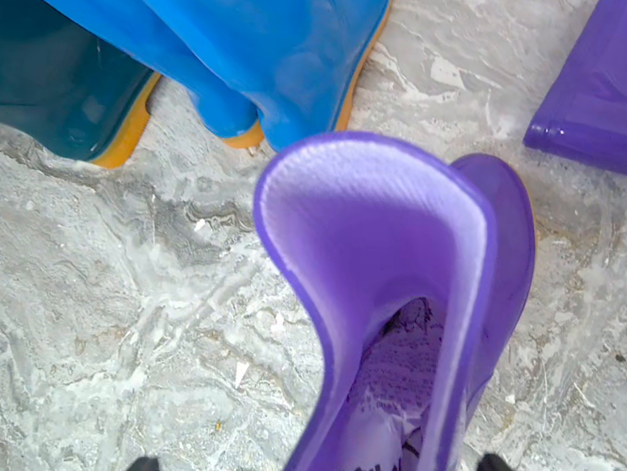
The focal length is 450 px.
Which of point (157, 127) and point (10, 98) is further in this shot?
point (157, 127)

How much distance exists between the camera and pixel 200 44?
0.219 metres

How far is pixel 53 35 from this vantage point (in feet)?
1.186

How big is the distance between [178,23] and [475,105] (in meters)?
0.255

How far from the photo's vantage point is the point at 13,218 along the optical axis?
491mm

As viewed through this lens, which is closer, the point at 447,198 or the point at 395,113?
the point at 447,198

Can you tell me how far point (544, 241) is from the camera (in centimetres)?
32.6

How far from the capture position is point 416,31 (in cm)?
39.8

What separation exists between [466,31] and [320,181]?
350mm

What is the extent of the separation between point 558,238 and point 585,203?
0.031 metres

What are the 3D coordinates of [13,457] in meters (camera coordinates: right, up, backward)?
(-0.273, -0.188, -0.417)

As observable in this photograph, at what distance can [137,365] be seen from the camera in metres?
0.402

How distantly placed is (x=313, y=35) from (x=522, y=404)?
275 millimetres

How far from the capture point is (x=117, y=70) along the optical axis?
42.1cm

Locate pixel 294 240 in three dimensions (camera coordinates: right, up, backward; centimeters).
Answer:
(-0.4, -0.1, -9.8)

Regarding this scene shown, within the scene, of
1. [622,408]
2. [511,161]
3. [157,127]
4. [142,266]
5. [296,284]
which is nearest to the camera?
[296,284]

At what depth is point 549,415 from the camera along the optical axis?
30.1 centimetres

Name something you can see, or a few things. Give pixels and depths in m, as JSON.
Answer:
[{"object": "tabletop", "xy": [37, 260], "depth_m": 0.466}]
